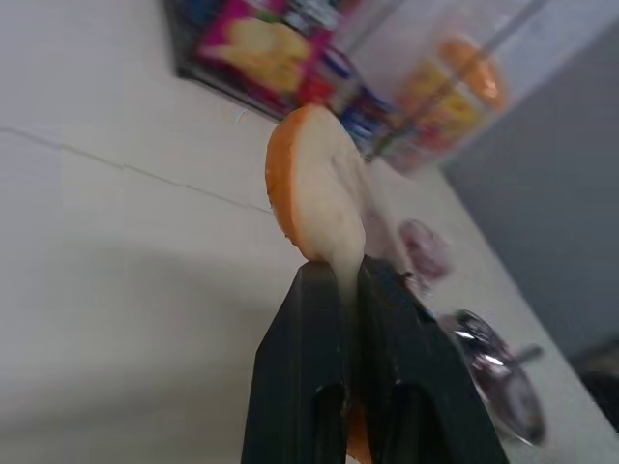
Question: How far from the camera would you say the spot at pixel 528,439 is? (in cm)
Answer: 37.0cm.

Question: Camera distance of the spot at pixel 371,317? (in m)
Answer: 0.071m.

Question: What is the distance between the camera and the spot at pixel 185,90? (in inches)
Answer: 14.6in.

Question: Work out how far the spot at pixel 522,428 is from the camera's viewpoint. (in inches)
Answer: 15.2in.

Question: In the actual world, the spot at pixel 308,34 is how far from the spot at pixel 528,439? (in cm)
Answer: 46.5cm.

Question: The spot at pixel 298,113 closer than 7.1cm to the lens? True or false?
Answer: False.

